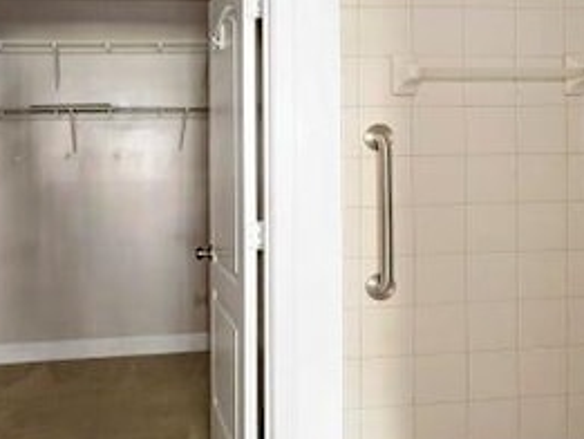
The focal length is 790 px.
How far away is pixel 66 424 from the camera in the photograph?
399 centimetres

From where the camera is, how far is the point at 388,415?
232cm

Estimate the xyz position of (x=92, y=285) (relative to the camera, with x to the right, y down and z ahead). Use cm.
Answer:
(-138, 46, 535)

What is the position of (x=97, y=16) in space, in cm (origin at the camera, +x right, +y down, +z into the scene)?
(-129, -132, 529)

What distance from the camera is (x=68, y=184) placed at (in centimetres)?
530

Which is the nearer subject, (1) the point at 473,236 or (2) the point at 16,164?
(1) the point at 473,236

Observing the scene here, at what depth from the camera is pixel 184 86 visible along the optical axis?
5.43m

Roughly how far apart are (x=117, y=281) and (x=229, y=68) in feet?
9.83

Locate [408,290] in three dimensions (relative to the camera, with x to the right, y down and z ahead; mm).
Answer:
(338, 212, 2345)

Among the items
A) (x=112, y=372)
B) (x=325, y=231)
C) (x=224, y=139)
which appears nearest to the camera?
(x=325, y=231)

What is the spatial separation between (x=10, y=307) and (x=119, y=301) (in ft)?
2.41

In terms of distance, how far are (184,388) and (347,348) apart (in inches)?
101

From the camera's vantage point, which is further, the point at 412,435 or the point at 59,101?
the point at 59,101

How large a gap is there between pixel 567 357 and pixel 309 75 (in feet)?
3.85

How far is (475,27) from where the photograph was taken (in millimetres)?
2401

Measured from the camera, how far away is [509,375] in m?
2.43

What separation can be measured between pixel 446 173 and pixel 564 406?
0.83 meters

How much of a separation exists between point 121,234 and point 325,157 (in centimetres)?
338

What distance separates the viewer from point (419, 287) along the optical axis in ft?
7.72

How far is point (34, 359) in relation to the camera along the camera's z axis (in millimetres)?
5239

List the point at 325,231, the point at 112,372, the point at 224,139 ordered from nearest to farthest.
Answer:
the point at 325,231, the point at 224,139, the point at 112,372

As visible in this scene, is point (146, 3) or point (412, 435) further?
point (146, 3)

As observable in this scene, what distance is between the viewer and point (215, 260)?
3057 millimetres
